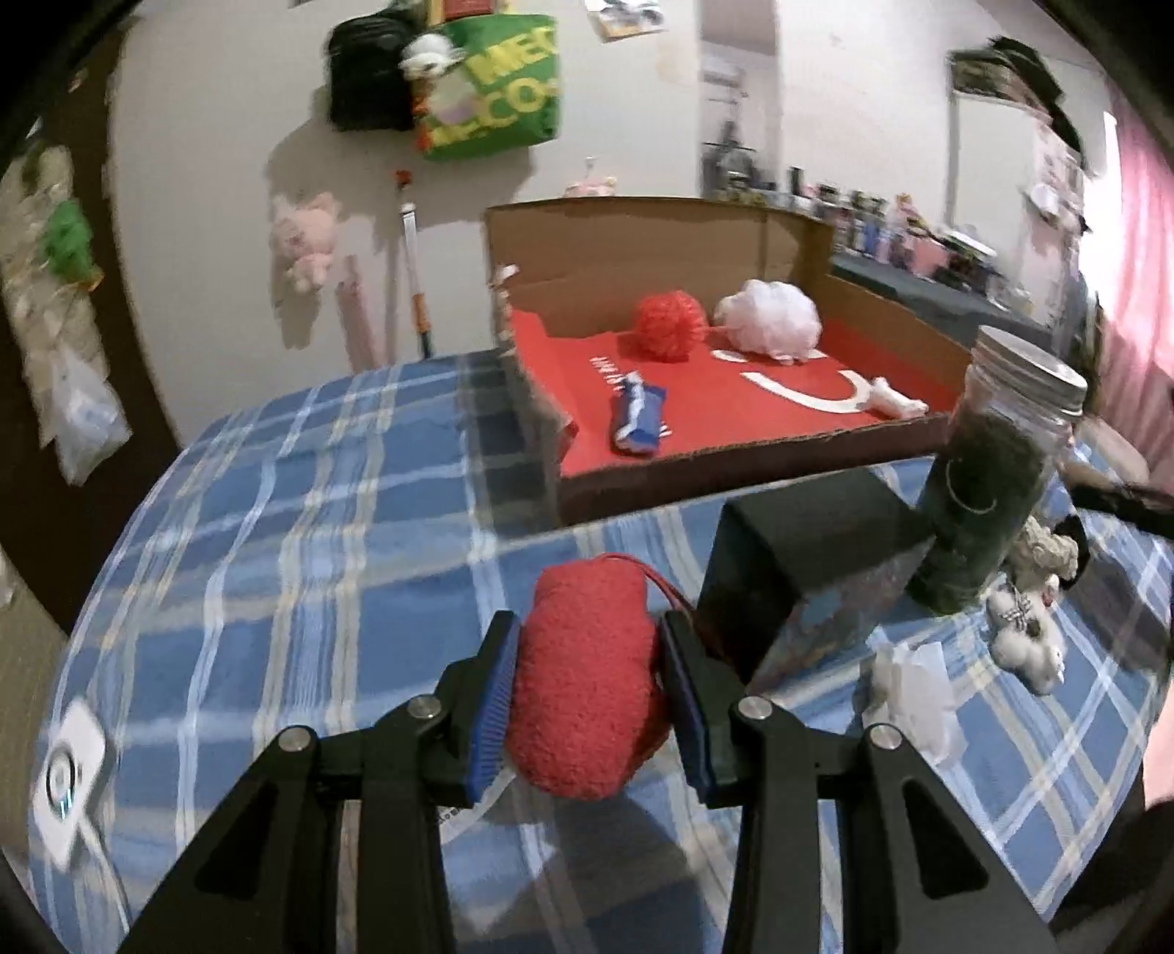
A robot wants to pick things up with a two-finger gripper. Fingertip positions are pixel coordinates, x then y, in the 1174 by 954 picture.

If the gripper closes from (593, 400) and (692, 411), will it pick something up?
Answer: Yes

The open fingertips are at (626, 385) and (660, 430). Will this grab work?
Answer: No

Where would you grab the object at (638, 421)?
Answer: [[602, 417], [678, 423]]

